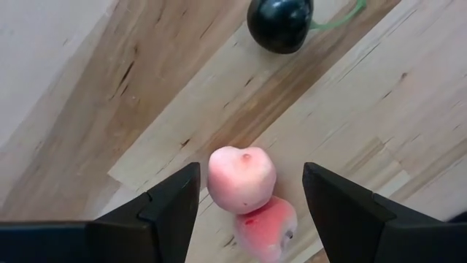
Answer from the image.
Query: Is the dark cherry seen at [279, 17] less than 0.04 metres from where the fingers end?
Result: no
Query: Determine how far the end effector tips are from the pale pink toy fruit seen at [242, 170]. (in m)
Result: Right now, the pale pink toy fruit seen at [242, 170] is 0.010 metres from the gripper tips.
